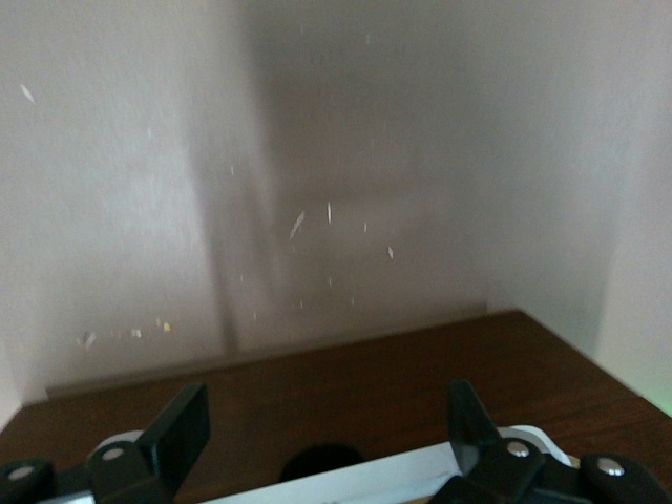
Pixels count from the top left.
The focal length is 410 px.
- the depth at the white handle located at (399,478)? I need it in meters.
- 0.154 metres
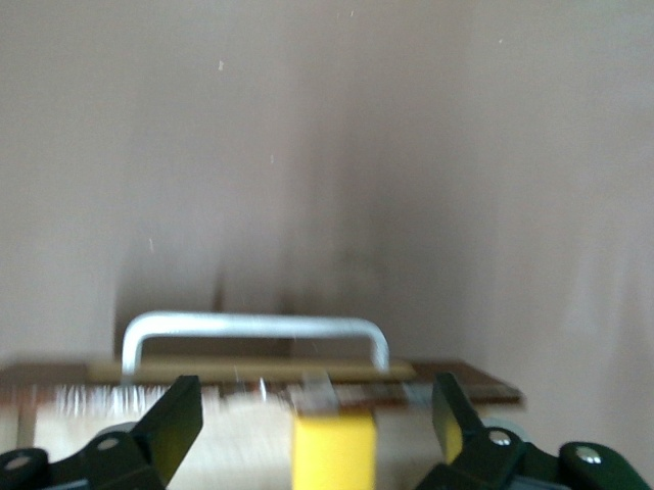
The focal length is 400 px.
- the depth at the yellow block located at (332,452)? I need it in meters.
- 0.246 metres
